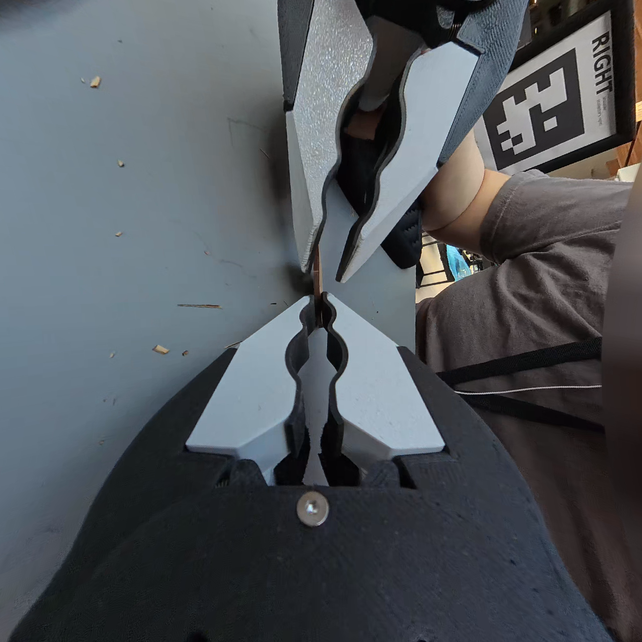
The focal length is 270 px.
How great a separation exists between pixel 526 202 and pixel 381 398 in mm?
367

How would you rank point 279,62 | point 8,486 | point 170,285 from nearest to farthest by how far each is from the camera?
1. point 8,486
2. point 170,285
3. point 279,62

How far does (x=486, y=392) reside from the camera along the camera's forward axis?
270mm

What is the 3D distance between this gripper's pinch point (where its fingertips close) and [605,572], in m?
0.277

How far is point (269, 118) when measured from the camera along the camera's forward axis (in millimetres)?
154

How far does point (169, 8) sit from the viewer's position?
0.366 feet

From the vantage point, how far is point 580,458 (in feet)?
0.700

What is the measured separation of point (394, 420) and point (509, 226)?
1.189ft

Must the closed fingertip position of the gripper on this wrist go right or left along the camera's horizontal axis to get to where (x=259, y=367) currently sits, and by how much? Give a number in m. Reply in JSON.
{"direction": "left", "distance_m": 0.019}

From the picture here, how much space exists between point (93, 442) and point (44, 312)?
3.9 centimetres

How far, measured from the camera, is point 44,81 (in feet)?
0.256

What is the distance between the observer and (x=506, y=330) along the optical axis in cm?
27.9

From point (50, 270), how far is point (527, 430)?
326mm

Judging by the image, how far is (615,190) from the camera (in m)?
0.280

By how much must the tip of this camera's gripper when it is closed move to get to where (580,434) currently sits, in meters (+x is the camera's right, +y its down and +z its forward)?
(0.212, 0.107, 0.067)

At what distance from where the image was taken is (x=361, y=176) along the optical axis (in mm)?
207

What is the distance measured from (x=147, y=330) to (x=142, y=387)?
1.9cm

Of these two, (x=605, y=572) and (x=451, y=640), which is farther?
(x=605, y=572)

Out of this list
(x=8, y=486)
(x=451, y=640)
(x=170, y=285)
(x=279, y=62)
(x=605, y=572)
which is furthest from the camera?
(x=605, y=572)

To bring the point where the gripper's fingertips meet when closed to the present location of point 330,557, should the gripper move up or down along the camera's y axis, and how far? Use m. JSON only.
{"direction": "down", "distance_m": 0.053}

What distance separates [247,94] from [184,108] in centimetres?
4.6

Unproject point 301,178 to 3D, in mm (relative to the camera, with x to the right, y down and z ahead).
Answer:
(-8, -60, 113)

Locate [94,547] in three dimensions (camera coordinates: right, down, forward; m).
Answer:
(-0.041, 0.041, 0.049)

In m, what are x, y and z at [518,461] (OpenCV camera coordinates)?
(0.171, 0.122, 0.234)

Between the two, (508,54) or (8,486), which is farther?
(508,54)

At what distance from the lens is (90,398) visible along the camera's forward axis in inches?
3.12
